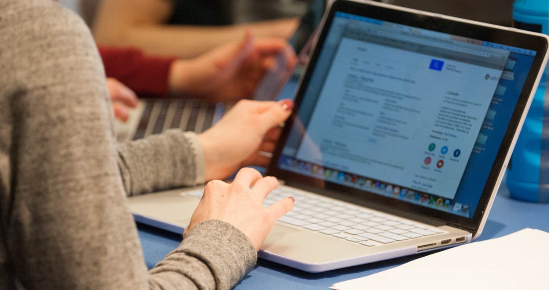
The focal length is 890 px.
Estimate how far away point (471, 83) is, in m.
0.840
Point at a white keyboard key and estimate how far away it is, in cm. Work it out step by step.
Pixel: (376, 238)
Edge pixels: (359, 234), (393, 241)
Span in the image = √((393 − 359)² + (241 − 234)²) = 35 px
Actual span ≈ 3.1 cm
Distance from the camera = focal length × actual span ÷ span in the image = 890 × 3.1 ÷ 35 = 78.8 cm
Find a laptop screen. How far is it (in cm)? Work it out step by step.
Pixel: (405, 112)
Edge pixels: (293, 121), (515, 104)
Span in the image = √((515 − 293)² + (121 − 104)²) = 223 px
Actual span ≈ 21.9 cm
Distance from the camera = focal length × actual span ÷ span in the image = 890 × 21.9 ÷ 223 = 87.4 cm
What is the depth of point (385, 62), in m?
0.894
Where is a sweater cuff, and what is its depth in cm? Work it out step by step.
Pixel: (197, 157)
Edge pixels: (192, 131), (202, 182)
Span in the image = √((202 − 192)² + (182 − 131)²) = 52 px
Actual span ≈ 5.5 cm
Distance from the camera = focal length × actual span ÷ span in the image = 890 × 5.5 ÷ 52 = 94.1 cm
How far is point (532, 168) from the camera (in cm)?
91.5
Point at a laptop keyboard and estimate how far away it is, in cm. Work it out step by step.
Pixel: (345, 219)
Edge pixels: (185, 193), (444, 232)
Span in the image = √((444 − 185)² + (232 − 193)²) = 262 px
Actual span ≈ 24.5 cm
Distance from the camera = focal length × actual span ÷ span in the image = 890 × 24.5 ÷ 262 = 83.2 cm
